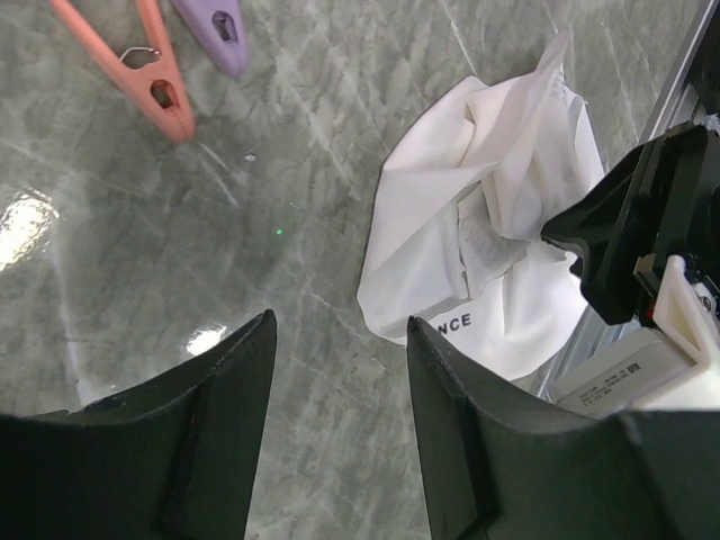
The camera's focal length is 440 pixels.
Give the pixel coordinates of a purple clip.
219,23
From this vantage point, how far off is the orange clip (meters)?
~0.163 m
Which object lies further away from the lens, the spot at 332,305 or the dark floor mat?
This photo doesn't show any dark floor mat.
